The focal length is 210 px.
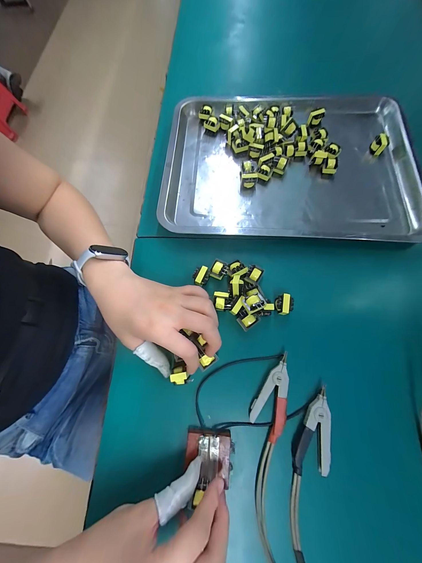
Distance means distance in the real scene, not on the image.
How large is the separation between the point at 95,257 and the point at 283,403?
0.28 meters

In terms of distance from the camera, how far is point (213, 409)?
0.25 metres

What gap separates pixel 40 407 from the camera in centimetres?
33.7

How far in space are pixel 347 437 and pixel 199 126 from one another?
0.57m

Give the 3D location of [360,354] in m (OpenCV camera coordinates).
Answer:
(0.237, 0.117, 0.332)

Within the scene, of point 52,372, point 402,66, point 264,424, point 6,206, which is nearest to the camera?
point 264,424

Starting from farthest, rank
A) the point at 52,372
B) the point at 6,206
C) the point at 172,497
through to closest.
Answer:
the point at 52,372 > the point at 6,206 > the point at 172,497

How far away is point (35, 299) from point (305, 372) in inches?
17.81

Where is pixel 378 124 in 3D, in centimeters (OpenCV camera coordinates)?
(28.2, -26.3, 35.0)

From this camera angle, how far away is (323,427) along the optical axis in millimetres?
230

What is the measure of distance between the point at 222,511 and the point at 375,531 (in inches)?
7.87

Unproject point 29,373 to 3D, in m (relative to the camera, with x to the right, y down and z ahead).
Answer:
(-0.274, 0.139, 0.314)

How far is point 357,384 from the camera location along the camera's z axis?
0.32m

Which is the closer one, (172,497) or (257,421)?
(172,497)

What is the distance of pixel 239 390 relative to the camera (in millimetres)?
260

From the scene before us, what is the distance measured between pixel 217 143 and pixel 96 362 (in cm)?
45.8

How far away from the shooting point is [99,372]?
382mm

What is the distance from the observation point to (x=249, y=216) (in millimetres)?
323

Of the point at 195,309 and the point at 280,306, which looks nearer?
the point at 195,309

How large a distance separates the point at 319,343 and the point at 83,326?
41.9 centimetres

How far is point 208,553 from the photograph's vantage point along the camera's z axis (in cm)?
16.9

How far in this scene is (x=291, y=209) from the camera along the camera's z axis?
32.1cm
